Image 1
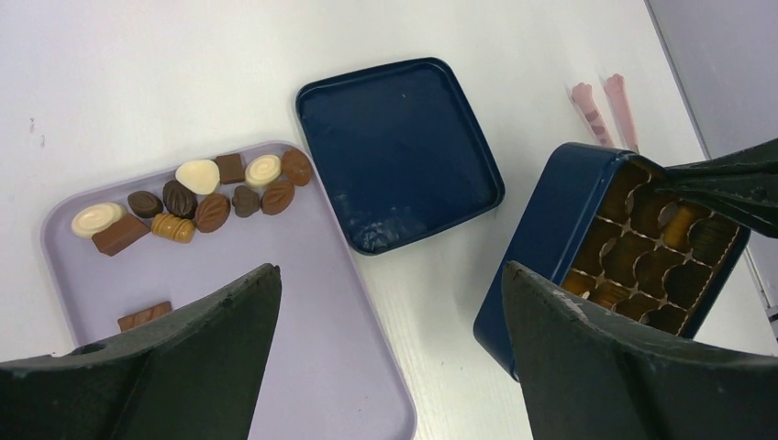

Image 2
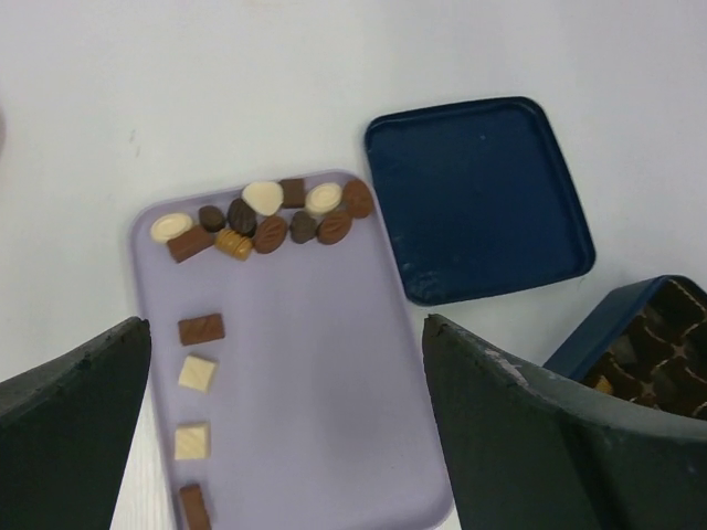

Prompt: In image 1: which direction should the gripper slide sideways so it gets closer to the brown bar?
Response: left

